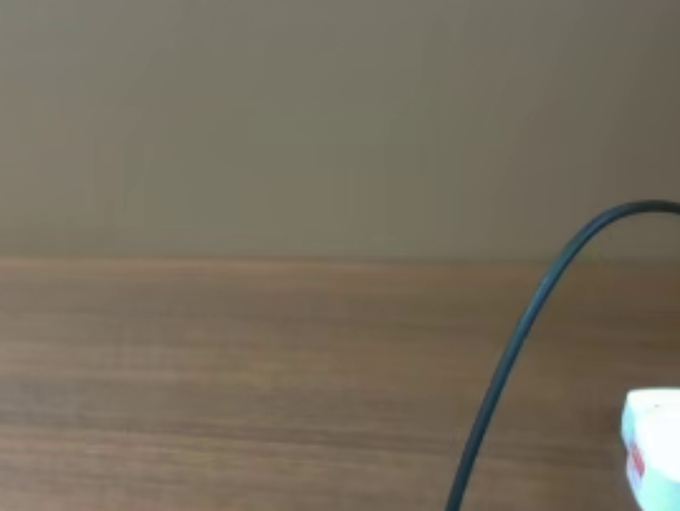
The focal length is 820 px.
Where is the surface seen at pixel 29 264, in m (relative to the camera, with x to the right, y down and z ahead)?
(-0.247, 0.007, 0.627)

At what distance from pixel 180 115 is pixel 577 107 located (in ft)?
0.900

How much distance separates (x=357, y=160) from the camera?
59.7 cm

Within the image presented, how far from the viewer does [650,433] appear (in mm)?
346

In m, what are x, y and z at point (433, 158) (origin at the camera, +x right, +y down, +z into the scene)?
(0.064, -0.069, 0.594)

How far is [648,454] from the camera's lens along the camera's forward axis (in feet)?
1.118

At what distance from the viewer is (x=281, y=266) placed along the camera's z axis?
618 millimetres

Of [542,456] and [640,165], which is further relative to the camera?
[640,165]

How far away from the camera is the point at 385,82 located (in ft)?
1.883

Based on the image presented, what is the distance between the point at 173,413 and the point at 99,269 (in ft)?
0.705

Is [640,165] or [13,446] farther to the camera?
[640,165]

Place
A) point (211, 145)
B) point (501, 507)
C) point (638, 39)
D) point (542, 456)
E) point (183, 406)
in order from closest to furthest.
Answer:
point (501, 507) → point (542, 456) → point (183, 406) → point (638, 39) → point (211, 145)

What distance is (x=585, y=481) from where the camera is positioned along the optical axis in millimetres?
394

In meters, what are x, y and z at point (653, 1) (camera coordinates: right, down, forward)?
(0.195, -0.160, 0.546)

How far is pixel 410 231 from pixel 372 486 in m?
0.263

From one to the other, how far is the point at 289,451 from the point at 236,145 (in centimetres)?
26.2

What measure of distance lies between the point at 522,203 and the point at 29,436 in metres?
0.371

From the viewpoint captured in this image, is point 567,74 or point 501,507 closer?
point 501,507

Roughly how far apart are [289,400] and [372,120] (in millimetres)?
225

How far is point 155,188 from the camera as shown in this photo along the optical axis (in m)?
0.614

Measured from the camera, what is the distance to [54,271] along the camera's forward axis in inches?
24.27

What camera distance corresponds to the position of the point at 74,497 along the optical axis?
0.377m

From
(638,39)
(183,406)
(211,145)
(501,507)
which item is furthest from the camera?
(211,145)
